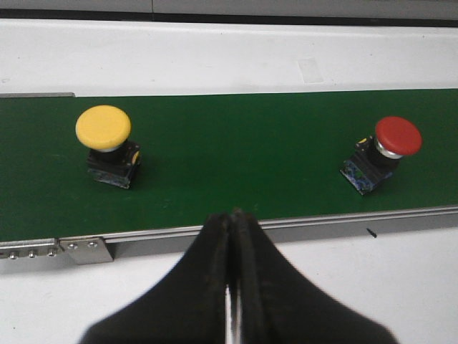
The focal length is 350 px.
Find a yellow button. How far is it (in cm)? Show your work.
Location: (104, 125)
Edges: (76, 127), (130, 127)
Span in the image = 130 - 76 = 54 px
Real span ~ 3.8 cm
Distance = focal length * real span / span in the image = 350 * 3.8 / 54 = 24.6 cm
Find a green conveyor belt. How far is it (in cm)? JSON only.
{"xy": [265, 154], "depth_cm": 35.1}
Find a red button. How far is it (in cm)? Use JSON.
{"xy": [398, 135], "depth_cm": 28.7}
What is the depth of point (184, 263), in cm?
8.4
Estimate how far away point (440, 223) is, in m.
0.415
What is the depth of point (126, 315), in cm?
6.2
